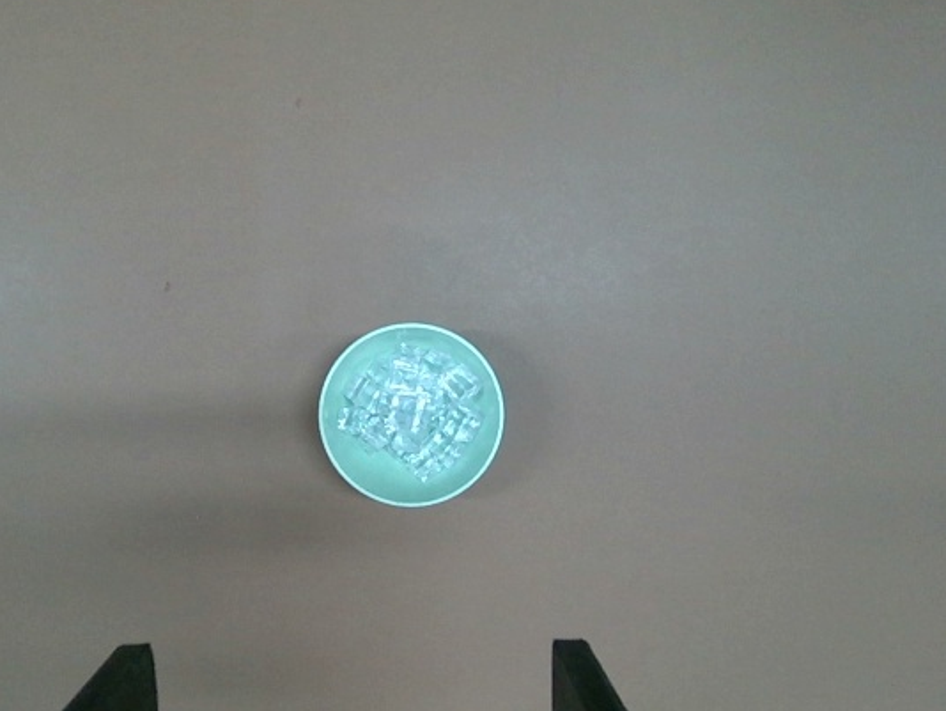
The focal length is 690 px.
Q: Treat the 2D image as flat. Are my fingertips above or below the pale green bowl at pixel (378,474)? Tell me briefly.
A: The fingertips appear below the pale green bowl at pixel (378,474) in the 2D image.
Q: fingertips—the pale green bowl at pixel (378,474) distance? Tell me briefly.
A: Looks like 36.0 cm.
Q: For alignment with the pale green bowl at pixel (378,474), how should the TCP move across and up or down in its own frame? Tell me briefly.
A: You'd move 0.2 cm left and 3.4 cm down.
